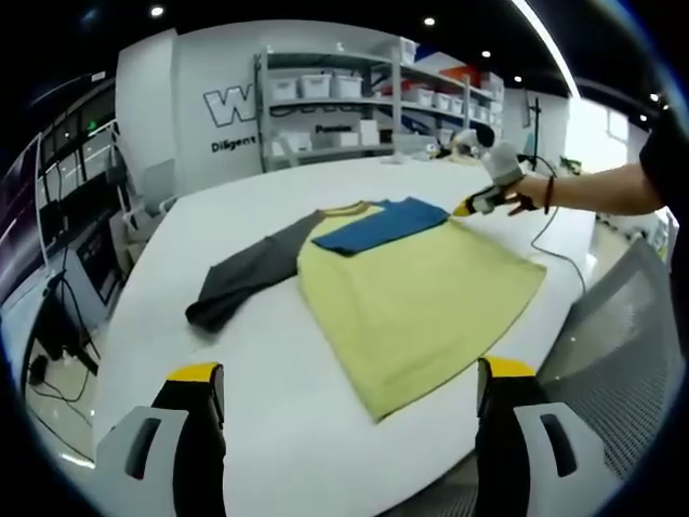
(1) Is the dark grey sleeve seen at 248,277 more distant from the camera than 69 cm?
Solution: no
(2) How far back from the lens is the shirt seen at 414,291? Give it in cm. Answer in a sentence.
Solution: Looking through the camera, the shirt seen at 414,291 is about 28.3 cm away.
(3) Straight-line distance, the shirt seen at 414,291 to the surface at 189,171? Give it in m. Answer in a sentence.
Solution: As the crow flies, the shirt seen at 414,291 to the surface at 189,171 is 2.711 m.
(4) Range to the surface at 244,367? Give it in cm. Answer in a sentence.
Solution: The surface at 244,367 is at a depth of 19.9 cm.
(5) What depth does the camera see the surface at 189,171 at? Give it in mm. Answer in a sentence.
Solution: The estimated depth of the surface at 189,171 from the camera is 2012 mm.
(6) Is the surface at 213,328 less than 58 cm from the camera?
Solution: yes
